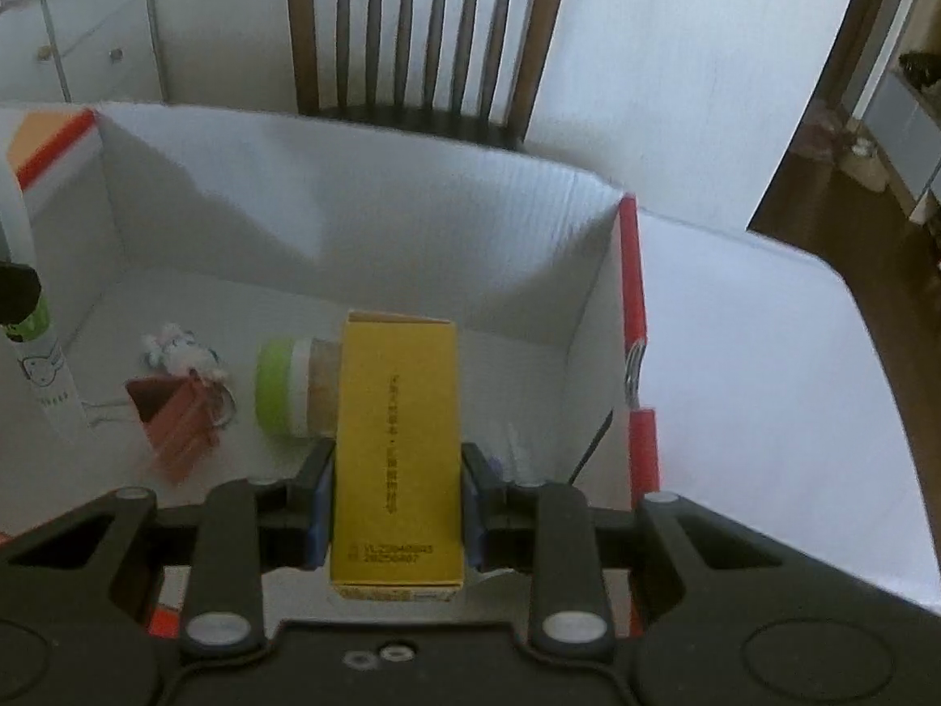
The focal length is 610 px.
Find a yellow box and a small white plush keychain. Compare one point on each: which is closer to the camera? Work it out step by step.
Yellow box: at (398, 459), depth ≈ 12.8 cm
Small white plush keychain: at (177, 351), depth ≈ 28.7 cm
Compare the depths: 12.8 < 28.7
Closer: yellow box
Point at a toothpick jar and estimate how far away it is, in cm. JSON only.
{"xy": [299, 386], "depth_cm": 24.7}
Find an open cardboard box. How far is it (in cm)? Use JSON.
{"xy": [331, 216], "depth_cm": 30.2}
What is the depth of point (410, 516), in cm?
12.0
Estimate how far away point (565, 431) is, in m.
0.282
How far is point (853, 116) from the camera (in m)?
2.066
